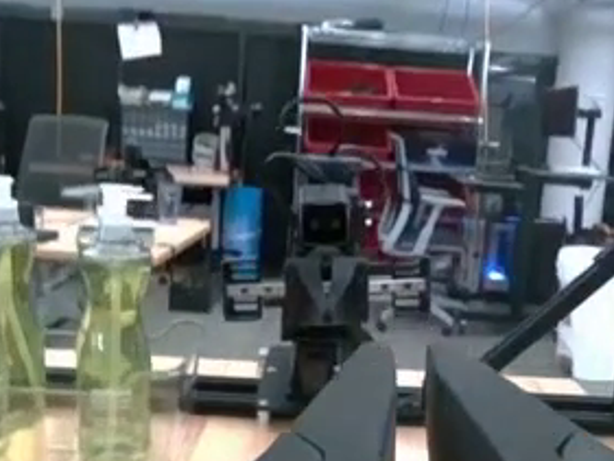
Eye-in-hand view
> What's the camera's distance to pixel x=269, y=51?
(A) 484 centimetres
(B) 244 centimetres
A
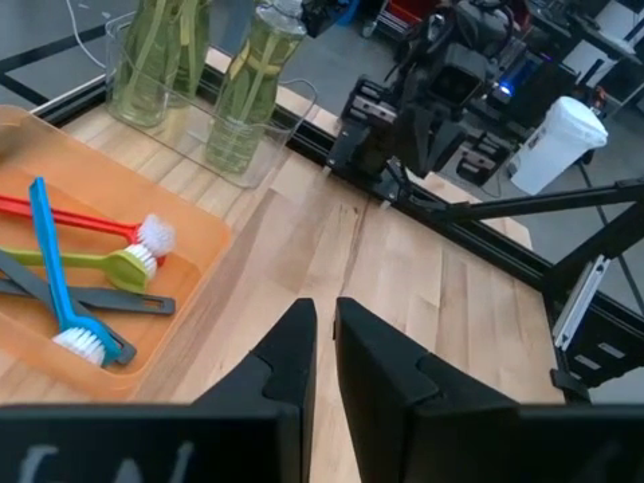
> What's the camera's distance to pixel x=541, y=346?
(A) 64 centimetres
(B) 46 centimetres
A
